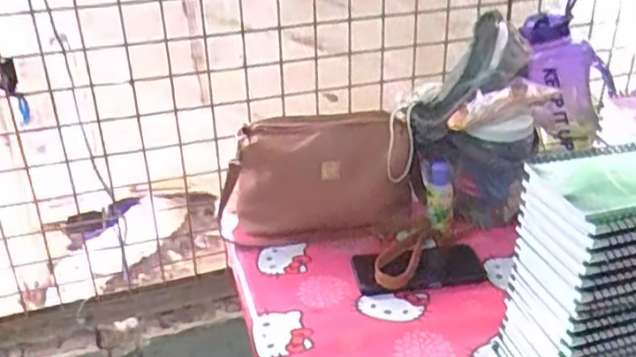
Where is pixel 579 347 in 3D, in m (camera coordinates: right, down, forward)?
(0.202, 0.131, 0.513)

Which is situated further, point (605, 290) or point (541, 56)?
point (541, 56)

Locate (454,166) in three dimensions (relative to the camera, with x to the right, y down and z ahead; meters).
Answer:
(0.201, -0.018, 0.978)

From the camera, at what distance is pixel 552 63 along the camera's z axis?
40.87 inches

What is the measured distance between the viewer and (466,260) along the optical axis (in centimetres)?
87.6

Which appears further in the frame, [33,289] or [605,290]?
[33,289]

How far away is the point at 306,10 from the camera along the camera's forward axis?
41.41 inches

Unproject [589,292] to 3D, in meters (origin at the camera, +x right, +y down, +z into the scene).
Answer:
(0.199, 0.083, 0.484)

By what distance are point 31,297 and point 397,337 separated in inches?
24.41

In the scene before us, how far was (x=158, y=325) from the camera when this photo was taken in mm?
1099

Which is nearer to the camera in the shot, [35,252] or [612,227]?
[612,227]

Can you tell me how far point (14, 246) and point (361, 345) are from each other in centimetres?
56.2

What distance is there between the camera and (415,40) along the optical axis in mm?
1083

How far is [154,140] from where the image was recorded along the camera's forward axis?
99.5cm

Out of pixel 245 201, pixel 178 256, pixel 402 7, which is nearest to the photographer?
pixel 245 201

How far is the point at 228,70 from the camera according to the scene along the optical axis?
1.01 meters

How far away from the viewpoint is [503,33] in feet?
3.23

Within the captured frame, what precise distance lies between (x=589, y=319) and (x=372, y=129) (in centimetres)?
50.3

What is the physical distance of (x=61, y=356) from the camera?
3.369 ft

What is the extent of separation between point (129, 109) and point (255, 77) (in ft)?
0.65

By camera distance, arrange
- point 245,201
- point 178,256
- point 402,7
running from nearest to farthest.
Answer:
point 245,201 < point 402,7 < point 178,256

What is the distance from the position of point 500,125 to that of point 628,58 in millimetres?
451

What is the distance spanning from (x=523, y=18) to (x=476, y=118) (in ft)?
1.01
